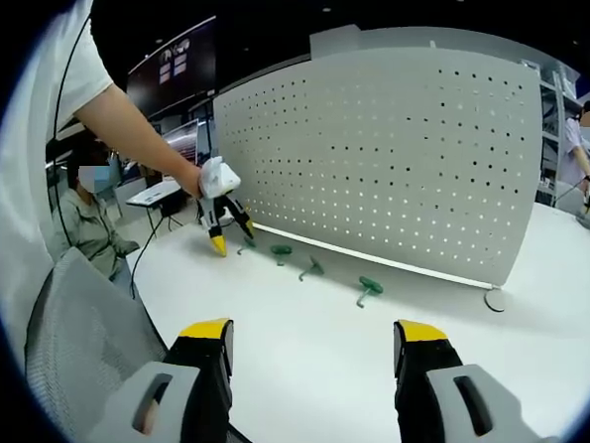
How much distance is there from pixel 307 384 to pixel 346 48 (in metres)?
3.130

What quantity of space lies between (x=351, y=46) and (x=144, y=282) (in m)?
3.080

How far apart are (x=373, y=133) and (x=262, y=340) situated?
338 millimetres

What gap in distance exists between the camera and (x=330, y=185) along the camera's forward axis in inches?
14.76

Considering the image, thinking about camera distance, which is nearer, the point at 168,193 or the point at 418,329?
the point at 418,329

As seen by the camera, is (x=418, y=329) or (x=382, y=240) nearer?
(x=418, y=329)

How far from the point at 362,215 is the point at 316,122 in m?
0.183

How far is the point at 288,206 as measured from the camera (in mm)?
464

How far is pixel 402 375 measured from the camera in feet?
0.202

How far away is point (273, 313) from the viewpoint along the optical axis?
0.943 feet

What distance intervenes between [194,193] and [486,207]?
54.4cm

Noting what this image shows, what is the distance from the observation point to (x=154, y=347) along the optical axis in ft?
0.763

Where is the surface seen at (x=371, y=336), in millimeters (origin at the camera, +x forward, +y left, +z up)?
(228, -96, -147)

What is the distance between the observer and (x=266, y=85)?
371 mm

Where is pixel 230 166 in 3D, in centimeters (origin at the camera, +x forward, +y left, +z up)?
(54.5, 17.8, 15.1)

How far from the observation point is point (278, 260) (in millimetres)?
414

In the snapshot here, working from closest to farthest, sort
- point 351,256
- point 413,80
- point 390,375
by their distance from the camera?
point 390,375 → point 413,80 → point 351,256

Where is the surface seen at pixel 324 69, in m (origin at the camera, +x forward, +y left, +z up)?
(0.286, -0.046, 0.259)

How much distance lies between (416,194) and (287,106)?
0.929 ft

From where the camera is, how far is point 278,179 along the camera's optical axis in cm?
45.2

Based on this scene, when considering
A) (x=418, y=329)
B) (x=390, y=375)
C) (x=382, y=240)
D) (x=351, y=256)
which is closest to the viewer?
(x=418, y=329)

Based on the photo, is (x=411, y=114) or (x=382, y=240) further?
(x=382, y=240)

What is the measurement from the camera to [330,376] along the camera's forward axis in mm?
185
